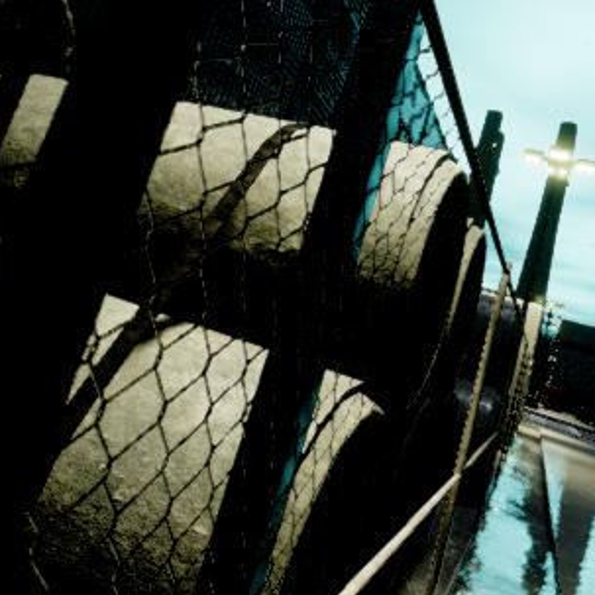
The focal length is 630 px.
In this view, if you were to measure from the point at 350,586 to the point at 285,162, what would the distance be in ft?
9.21

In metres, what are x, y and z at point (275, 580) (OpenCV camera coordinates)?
(-0.08, 1.16, 2.93)

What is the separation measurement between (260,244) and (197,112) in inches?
58.4

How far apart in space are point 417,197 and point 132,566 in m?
2.49

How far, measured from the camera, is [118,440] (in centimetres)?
328

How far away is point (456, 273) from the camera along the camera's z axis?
5.53m

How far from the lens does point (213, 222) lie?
4.04m

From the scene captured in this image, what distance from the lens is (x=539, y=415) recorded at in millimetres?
54413

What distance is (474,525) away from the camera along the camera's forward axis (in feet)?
30.8

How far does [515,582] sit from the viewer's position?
8130mm

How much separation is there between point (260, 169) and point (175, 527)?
2278 millimetres

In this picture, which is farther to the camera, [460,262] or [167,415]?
[460,262]

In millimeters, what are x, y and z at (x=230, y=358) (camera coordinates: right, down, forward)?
(-369, 307, 3713)

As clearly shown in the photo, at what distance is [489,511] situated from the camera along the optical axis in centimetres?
1146

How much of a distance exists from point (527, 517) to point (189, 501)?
1073cm

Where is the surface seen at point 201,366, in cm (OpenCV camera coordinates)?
(-52, 34, 361)

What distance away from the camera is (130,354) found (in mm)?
3656

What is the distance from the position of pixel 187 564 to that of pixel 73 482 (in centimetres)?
70

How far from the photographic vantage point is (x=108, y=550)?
10.1ft
